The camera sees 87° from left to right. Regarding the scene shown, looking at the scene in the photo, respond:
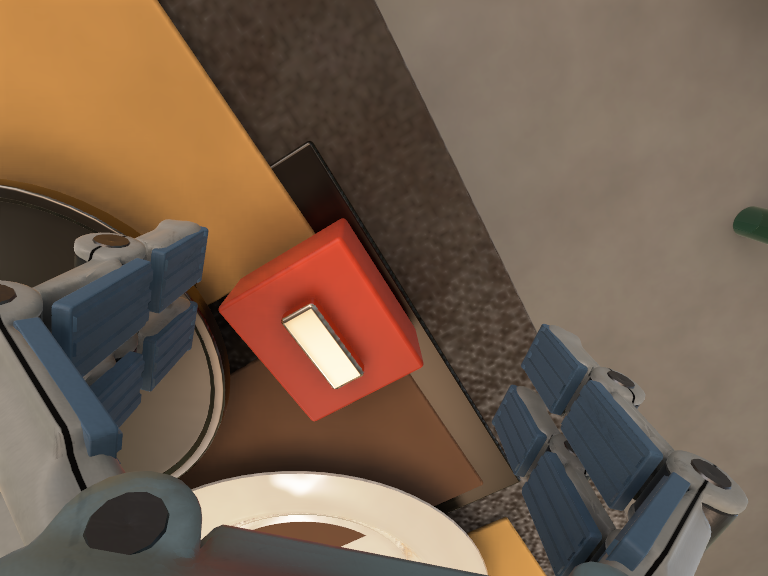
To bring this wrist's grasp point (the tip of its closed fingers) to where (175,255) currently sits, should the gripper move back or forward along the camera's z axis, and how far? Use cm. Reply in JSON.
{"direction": "back", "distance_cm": 3.6}

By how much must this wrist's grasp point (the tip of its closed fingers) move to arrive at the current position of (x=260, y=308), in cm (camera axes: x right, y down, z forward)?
(-4.3, -0.9, 1.5)

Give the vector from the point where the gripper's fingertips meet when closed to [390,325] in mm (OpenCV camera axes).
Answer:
(9, -1, 21)

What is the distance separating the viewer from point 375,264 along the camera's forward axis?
0.195 metres

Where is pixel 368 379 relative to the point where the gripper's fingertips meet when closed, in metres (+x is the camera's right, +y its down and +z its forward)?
(0.000, 0.024, 0.032)

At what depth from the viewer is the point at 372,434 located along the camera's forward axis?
234 millimetres

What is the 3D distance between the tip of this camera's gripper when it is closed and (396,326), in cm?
2.5

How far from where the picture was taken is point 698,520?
0.079 metres

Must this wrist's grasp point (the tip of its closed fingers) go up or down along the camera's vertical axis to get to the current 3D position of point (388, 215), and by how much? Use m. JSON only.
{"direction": "up", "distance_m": 0.051}

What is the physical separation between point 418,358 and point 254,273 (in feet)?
0.274

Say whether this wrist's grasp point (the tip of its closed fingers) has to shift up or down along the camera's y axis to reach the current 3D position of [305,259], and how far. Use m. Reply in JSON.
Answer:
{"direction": "up", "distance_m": 0.028}

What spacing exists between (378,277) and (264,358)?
61mm

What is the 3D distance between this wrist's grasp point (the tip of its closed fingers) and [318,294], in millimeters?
28

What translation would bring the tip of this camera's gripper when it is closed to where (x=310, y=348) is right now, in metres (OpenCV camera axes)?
(-0.023, 0.007, 0.015)

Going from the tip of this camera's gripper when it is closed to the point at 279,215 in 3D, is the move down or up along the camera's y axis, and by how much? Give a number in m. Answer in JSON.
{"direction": "up", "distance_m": 0.050}

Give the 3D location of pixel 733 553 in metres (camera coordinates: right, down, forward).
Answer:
(1.332, 1.012, 1.530)

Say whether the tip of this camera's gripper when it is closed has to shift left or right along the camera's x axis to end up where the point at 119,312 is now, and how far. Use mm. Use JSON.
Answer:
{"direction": "left", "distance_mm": 53}

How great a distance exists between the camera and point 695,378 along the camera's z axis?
1.192 meters

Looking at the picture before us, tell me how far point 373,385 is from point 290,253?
0.228 ft

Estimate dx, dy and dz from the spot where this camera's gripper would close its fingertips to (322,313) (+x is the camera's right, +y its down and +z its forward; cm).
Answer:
(-1.8, -0.7, 1.1)
